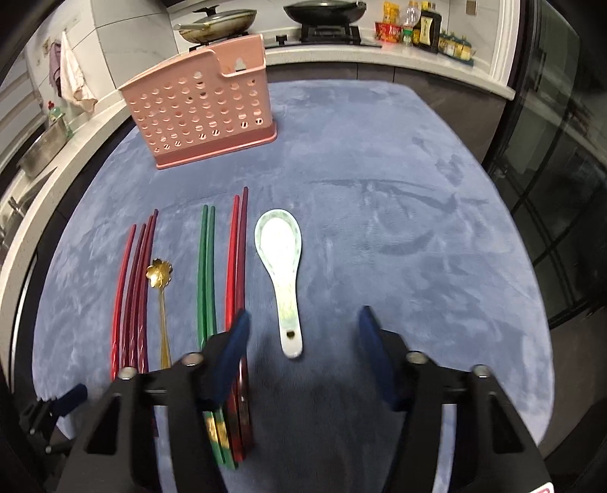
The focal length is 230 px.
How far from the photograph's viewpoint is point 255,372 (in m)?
0.149

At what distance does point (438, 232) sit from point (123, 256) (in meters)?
0.336

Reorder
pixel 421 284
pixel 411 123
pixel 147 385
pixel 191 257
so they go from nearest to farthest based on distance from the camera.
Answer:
pixel 147 385 < pixel 421 284 < pixel 191 257 < pixel 411 123

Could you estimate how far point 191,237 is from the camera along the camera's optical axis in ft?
0.702

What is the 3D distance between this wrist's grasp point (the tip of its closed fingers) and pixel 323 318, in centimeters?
4.0

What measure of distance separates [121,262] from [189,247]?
0.096 m

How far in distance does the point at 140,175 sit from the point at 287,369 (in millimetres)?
345

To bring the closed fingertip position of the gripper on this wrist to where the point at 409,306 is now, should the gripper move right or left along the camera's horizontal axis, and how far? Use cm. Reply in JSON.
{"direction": "right", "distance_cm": 7.9}

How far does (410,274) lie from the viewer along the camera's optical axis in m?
0.179

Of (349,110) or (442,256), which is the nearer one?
(442,256)

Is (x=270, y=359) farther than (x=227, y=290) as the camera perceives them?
No

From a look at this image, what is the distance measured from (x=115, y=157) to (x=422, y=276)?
566 millimetres

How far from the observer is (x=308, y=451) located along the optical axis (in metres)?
0.117

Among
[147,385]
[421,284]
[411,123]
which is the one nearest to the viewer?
[147,385]

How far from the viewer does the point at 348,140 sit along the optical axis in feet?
0.909

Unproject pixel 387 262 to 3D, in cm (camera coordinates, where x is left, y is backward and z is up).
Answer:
(-6.8, -18.6, -0.6)

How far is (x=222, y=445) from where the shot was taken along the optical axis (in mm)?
116

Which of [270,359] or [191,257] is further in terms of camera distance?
[191,257]

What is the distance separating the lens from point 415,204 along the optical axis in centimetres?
21.6

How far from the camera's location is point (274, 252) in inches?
7.40

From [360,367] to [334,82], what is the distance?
52.1cm

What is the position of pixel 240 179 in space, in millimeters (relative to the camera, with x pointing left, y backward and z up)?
(73, -250, 86)

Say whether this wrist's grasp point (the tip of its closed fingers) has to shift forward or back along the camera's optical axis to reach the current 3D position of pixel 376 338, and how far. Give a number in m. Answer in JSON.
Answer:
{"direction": "back", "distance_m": 0.037}

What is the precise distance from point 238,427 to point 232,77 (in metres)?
0.325

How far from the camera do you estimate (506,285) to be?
162 mm

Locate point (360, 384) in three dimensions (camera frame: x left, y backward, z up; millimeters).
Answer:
(-38, -140, -88)

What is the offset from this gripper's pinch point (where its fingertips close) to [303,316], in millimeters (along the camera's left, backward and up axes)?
(2, -39, -9)
